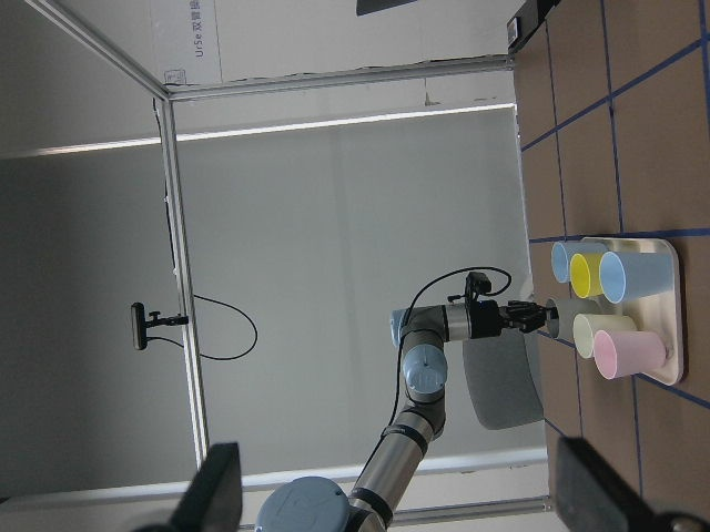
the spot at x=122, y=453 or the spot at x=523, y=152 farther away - The spot at x=122, y=453
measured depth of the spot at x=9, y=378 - 2.59 m
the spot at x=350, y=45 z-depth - 2.47 m
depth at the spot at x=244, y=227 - 2.56 m
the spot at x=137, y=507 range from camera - 2.58 m
